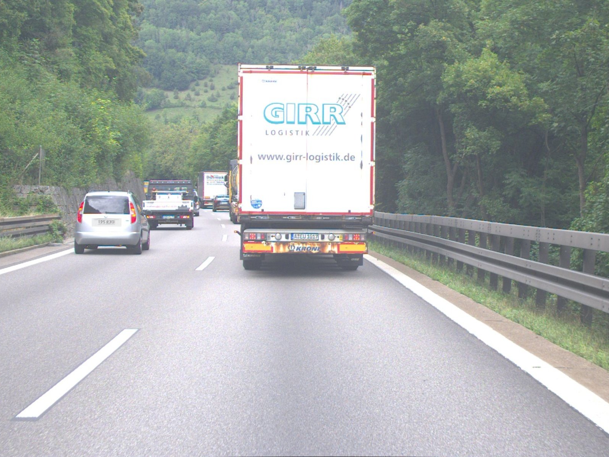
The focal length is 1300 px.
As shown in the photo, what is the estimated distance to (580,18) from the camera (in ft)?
111

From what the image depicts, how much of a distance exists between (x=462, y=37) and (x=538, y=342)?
3345cm

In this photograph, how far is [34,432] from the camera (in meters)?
8.33

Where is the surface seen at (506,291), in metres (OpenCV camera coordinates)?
(3.24, 1.00, 20.90)

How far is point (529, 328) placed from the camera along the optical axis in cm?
1531

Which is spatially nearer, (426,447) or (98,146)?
(426,447)

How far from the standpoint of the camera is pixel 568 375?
36.4 ft

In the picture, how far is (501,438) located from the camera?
814cm

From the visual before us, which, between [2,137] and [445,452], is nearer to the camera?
[445,452]

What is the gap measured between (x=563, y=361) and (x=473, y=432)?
3921 millimetres

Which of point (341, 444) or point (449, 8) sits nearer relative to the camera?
point (341, 444)

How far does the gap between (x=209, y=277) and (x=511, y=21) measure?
55.0ft

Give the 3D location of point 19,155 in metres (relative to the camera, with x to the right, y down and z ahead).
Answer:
(-9.00, -2.27, 41.26)

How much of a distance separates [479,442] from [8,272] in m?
17.8

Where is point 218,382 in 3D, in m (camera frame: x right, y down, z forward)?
(-0.69, 1.23, 10.46)

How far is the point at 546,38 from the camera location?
38.5 m

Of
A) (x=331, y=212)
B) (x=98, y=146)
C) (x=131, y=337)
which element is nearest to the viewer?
(x=131, y=337)

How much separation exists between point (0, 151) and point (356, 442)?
33.3 meters

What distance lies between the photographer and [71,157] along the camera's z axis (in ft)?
145

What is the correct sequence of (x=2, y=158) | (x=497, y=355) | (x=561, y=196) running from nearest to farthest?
(x=497, y=355)
(x=2, y=158)
(x=561, y=196)

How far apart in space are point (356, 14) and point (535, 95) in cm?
1622

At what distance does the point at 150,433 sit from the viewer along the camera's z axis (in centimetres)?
831

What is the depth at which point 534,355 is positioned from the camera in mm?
12496
